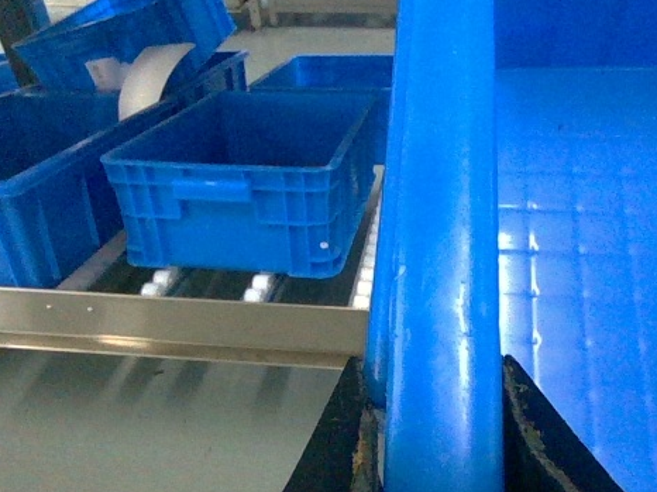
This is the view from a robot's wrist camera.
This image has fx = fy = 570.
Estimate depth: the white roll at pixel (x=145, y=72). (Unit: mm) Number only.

997

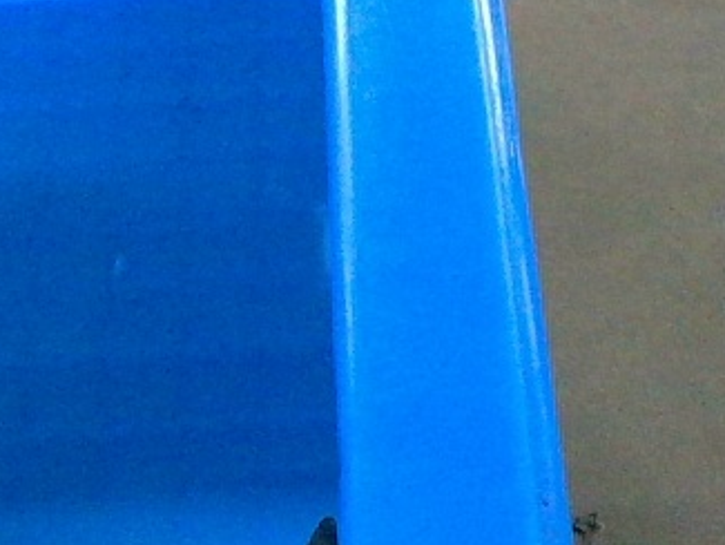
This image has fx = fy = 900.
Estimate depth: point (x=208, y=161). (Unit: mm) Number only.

266

